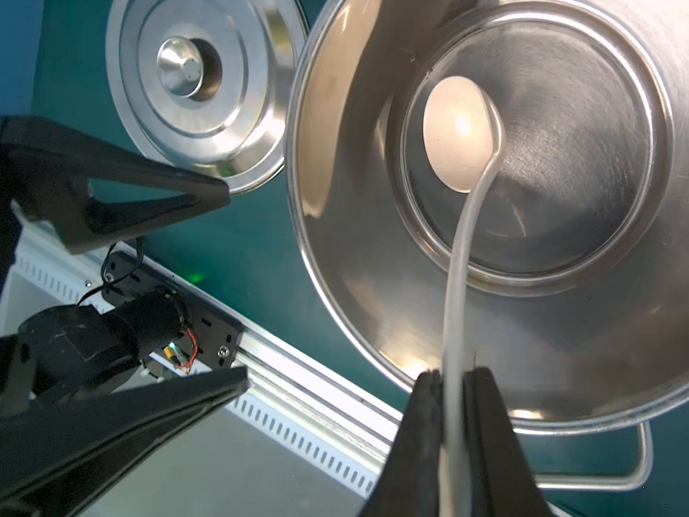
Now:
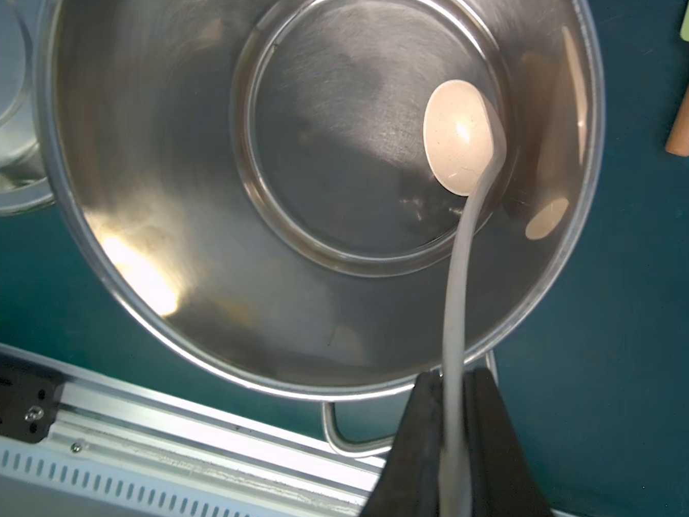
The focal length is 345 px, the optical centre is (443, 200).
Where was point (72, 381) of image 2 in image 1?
[247, 332]
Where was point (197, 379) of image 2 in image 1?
[337, 349]
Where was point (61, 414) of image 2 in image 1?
[238, 355]
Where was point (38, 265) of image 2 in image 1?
[234, 238]
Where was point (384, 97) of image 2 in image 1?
[526, 122]
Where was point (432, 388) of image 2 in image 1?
on the gripper
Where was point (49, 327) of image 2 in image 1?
[237, 287]
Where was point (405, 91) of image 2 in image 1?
[549, 118]
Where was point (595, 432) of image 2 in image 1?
out of view
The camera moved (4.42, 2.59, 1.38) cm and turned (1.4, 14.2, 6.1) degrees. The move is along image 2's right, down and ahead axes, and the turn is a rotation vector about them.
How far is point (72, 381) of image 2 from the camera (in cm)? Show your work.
Match in image 1: (247, 332)
Lens distortion: small, but non-square pixels can throw off triangulation
Depth ≈ 34.0 cm
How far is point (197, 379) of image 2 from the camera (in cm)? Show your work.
Match in image 1: (337, 349)
Lens distortion: small, but non-square pixels can throw off triangulation
Depth ≈ 35.1 cm
